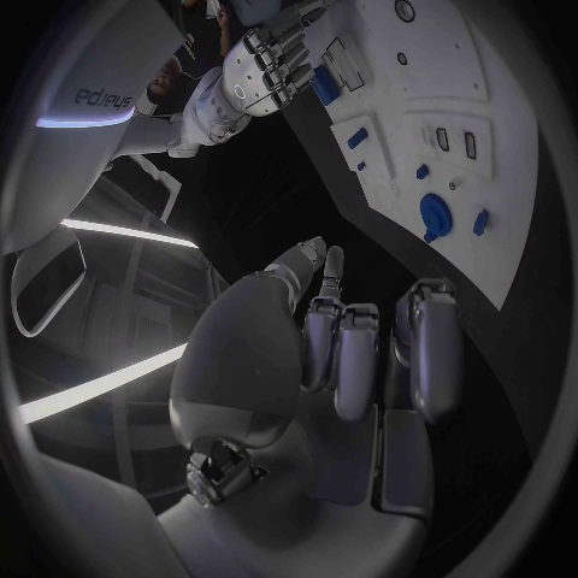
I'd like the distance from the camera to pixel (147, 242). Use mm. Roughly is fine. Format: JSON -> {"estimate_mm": 2215}
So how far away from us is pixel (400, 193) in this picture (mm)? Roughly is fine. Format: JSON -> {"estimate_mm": 259}
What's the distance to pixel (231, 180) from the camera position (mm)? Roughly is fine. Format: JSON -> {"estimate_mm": 1075}
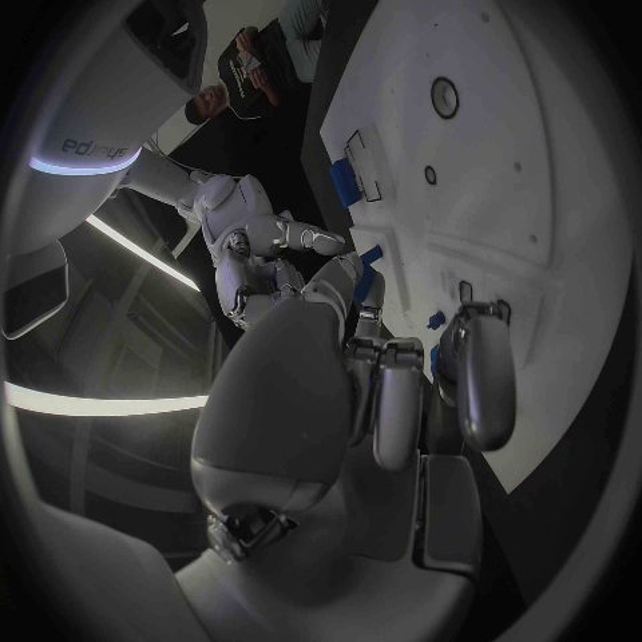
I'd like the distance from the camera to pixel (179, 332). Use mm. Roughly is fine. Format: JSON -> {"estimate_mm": 2398}
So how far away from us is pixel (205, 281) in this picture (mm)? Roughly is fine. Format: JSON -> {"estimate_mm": 1344}
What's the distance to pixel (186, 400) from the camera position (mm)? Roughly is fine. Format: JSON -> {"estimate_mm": 1578}
